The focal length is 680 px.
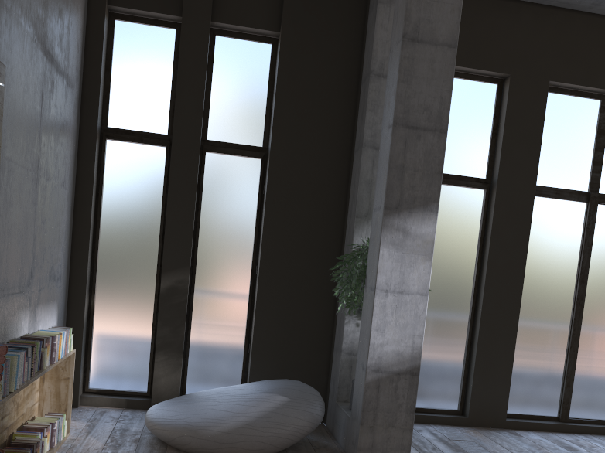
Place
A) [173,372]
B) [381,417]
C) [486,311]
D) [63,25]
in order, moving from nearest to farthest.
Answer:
[381,417] → [63,25] → [173,372] → [486,311]

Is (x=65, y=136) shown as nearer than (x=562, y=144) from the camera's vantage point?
Yes

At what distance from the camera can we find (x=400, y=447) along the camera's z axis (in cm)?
596

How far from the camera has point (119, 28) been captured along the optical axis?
777 cm

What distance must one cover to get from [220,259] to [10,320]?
3027mm

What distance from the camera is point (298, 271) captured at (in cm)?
760

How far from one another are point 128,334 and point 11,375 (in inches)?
140

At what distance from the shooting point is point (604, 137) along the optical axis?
28.6 feet

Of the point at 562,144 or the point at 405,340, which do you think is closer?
the point at 405,340

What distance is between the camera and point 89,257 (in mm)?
7367

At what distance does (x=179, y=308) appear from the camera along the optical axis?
24.2 ft

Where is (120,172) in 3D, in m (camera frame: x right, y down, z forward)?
(-2.01, -0.58, 7.69)

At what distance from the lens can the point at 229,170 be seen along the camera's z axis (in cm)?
787

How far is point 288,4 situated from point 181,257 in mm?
2947

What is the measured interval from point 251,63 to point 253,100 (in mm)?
394

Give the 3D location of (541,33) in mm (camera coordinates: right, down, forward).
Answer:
(2844, -2257, 8474)

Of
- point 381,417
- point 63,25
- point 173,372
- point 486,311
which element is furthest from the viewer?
point 486,311

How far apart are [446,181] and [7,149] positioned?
517 cm

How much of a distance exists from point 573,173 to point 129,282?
18.4ft

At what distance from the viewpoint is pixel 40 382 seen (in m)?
6.06

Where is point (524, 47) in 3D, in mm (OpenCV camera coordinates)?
(2638, -2091, 8439)

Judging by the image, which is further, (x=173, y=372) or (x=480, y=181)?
(x=480, y=181)

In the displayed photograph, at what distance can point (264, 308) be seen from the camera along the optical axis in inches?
296
